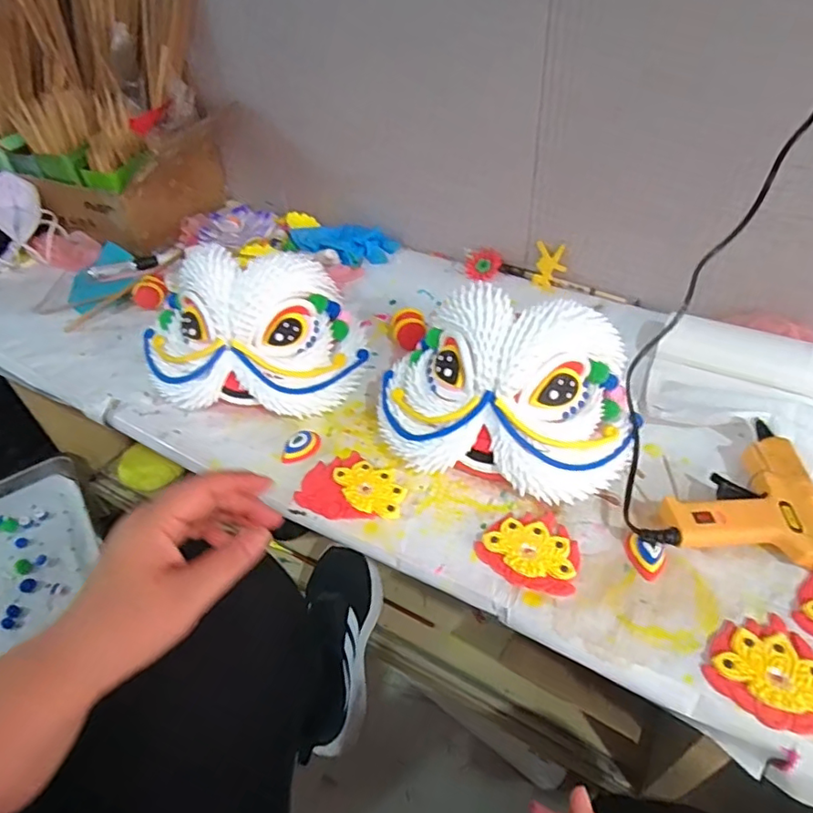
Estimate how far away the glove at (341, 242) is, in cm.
82.7
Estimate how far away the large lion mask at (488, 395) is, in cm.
48.8
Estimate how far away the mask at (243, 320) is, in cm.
57.7
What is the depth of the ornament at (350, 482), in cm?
51.1
